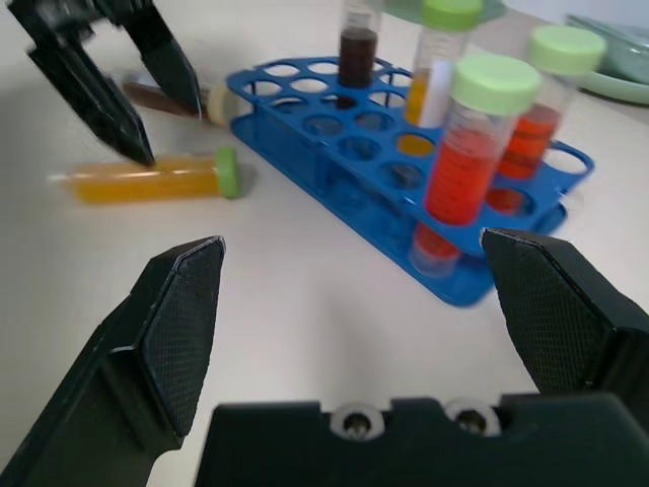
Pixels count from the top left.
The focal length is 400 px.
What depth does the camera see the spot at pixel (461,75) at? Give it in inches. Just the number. 6.4
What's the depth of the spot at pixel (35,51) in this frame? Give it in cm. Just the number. 19.7
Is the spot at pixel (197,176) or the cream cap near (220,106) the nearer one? spot at pixel (197,176)
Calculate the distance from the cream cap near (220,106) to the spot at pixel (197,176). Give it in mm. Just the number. 91
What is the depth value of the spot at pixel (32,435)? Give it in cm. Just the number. 5.0
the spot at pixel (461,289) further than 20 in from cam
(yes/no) No.
